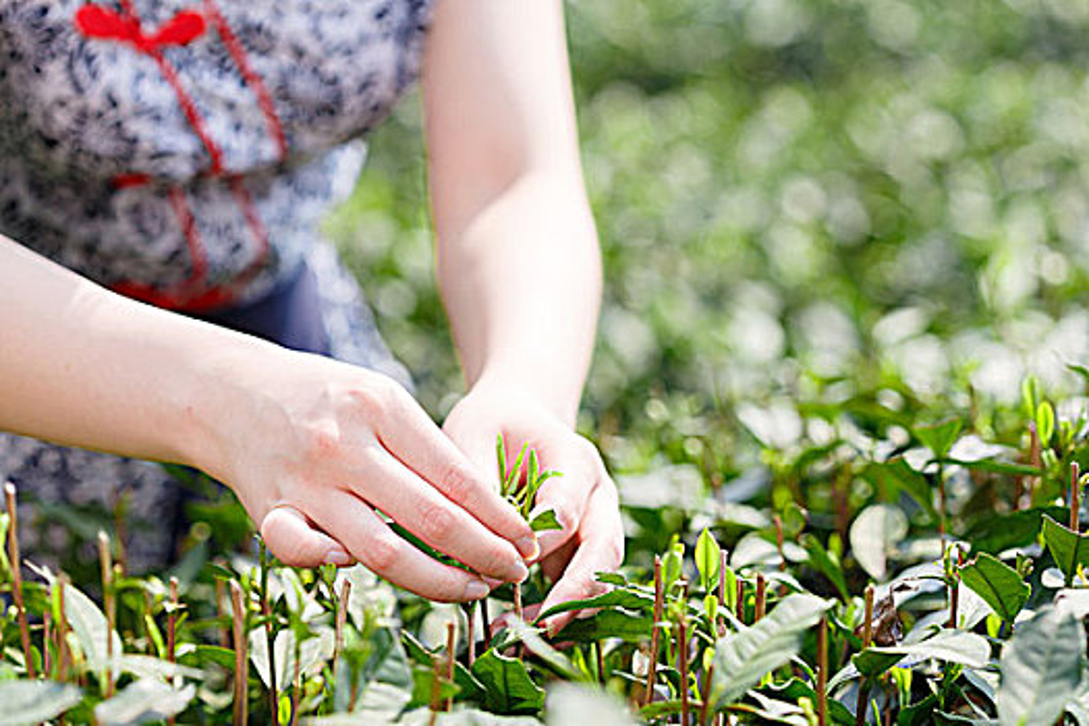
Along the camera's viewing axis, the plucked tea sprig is 93.6 centimetres out.
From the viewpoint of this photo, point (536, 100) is 120.5 centimetres away.
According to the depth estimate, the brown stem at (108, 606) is 83.0 centimetres from the camera.
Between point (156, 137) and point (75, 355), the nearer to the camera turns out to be point (75, 355).
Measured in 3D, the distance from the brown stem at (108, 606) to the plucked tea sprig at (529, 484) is 20.5 centimetres.
